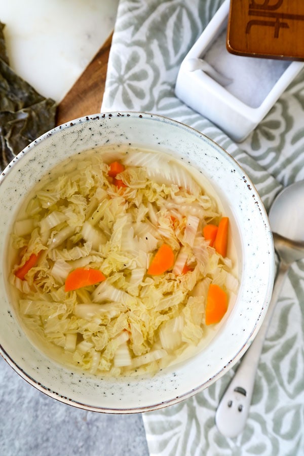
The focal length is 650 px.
I'm curious how wide the carrot chunk at x=215, y=304 is.
=> 1.3 cm
how long is the thing, the carrot chunk at x=215, y=304
=> 2.4 cm
Depth estimate for the white spoon handle, please.
=> 43.7 cm
Report the longest visible dimension of the white spoon handle.
=> 12.2 cm
